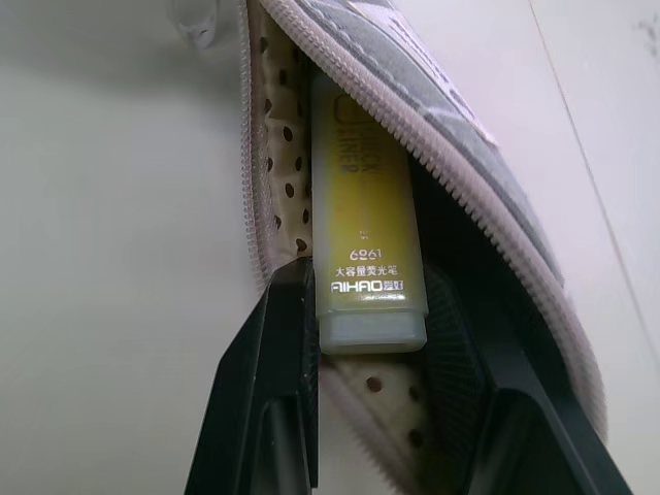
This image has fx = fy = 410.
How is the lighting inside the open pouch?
Dim and shadowy

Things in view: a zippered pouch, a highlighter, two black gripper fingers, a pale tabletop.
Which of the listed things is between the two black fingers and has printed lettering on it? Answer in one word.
Highlighter

So which is further, point (586, 359) or the highlighter near (362, 233)? Answer in a sentence.
In terms of distance to the camera, between point (586, 359) and the highlighter near (362, 233) the larger belongs to the highlighter near (362, 233).

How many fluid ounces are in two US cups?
There are 16 US fluid ounces in two US cups.

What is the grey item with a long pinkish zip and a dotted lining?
It is an open zippered pouch that looks like a pencil case.

Give me the depth of point (393, 273). In centimetres, please. Roughly is fine. Answer in a sentence.
Seen from the camera, point (393, 273) lies at a depth of 8 centimeters.

